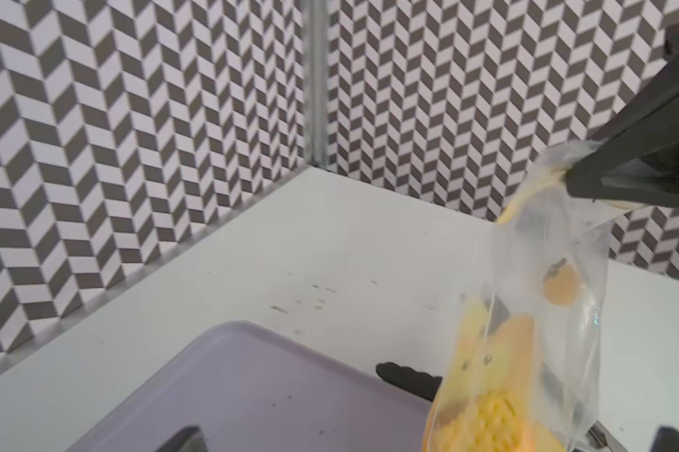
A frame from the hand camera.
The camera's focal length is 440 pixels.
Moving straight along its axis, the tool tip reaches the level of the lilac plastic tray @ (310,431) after 18.4 cm.
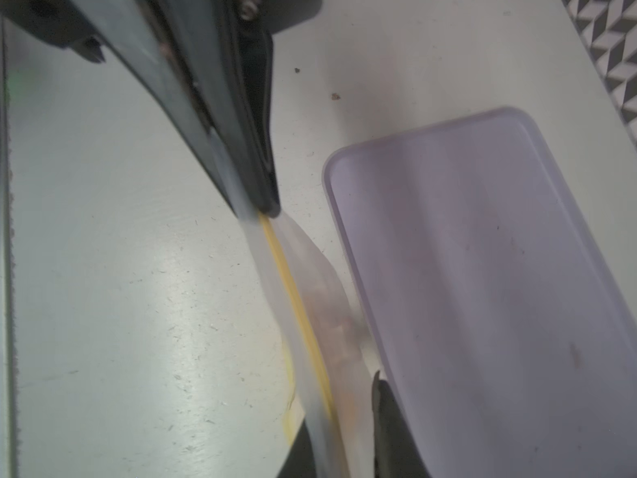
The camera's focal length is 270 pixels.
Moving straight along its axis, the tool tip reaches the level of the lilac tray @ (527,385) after 12.6 cm.
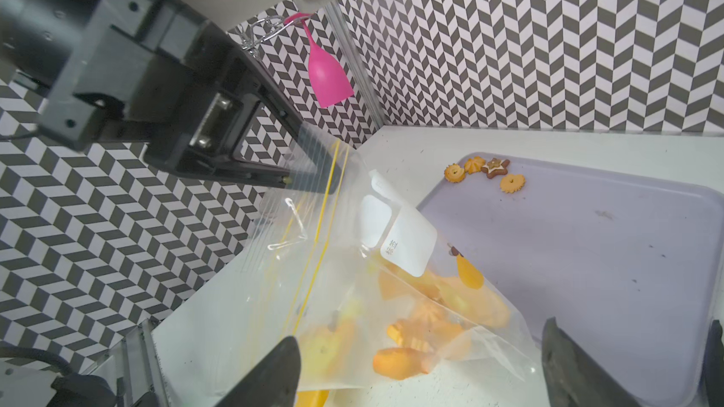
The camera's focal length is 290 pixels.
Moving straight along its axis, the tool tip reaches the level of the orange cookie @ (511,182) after 35.8 cm.
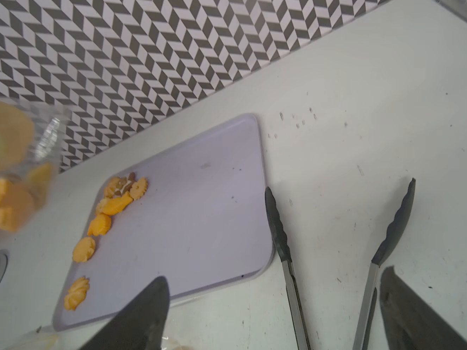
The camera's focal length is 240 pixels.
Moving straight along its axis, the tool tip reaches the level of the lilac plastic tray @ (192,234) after 19.3 cm.
